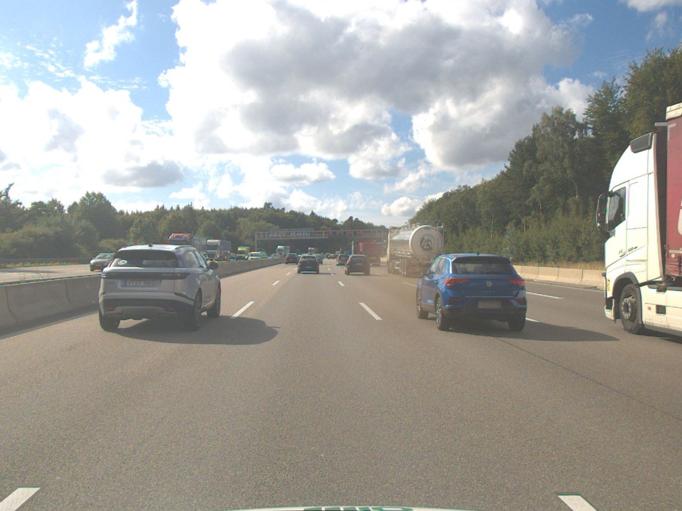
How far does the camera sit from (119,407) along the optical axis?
6.82 metres

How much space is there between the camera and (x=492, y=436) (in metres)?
5.95

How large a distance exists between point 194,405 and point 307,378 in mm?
1835

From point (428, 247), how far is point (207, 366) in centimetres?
3727

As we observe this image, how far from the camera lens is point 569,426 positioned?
20.6 feet

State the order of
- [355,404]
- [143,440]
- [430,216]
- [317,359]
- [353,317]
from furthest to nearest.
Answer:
[430,216] > [353,317] > [317,359] > [355,404] > [143,440]

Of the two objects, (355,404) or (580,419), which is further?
(355,404)

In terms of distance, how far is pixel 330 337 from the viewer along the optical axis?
12.9 meters

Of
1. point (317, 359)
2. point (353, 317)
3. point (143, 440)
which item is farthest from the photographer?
point (353, 317)

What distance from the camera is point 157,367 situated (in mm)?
9202

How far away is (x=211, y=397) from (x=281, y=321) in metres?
8.30

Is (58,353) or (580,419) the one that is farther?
(58,353)

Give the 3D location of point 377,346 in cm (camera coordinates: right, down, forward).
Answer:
(61, 145, 1150)

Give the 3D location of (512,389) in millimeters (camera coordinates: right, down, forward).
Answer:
(1989, 1481, 8045)

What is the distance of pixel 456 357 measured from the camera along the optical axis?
1039cm

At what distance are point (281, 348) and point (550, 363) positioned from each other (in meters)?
4.15

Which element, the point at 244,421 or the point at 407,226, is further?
the point at 407,226

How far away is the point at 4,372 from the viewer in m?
8.71

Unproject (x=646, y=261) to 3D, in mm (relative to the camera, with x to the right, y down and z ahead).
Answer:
(5933, 104, 13546)

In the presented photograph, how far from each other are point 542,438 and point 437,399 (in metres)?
1.66

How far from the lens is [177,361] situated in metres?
9.84

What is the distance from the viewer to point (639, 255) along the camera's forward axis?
13838 millimetres

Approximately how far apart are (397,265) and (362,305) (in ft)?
108
